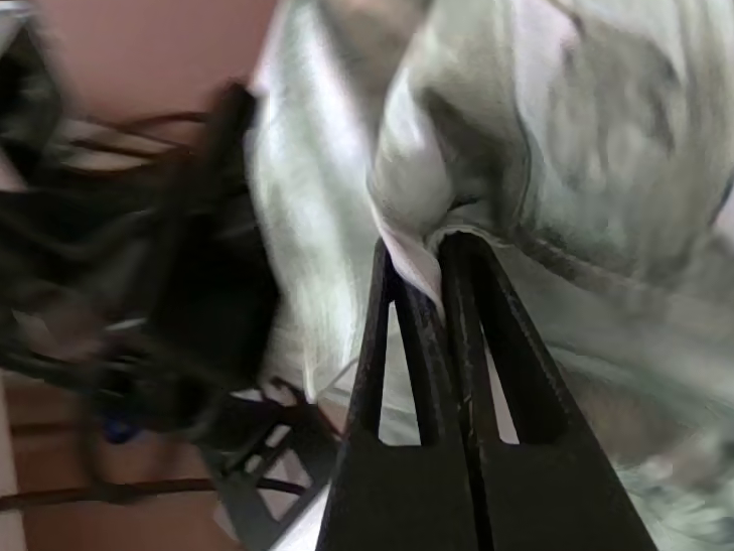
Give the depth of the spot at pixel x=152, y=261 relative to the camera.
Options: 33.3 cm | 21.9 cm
21.9 cm
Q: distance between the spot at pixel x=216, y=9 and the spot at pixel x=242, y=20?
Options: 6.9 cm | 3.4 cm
6.9 cm
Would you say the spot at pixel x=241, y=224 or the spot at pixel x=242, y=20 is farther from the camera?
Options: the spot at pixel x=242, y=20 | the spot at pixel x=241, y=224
the spot at pixel x=242, y=20
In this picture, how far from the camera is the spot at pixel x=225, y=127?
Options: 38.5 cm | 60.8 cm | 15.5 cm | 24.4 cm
24.4 cm
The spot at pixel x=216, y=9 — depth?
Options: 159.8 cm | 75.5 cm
159.8 cm
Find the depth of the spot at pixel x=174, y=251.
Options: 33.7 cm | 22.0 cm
22.0 cm
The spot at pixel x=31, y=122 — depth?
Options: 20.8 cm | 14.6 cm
20.8 cm
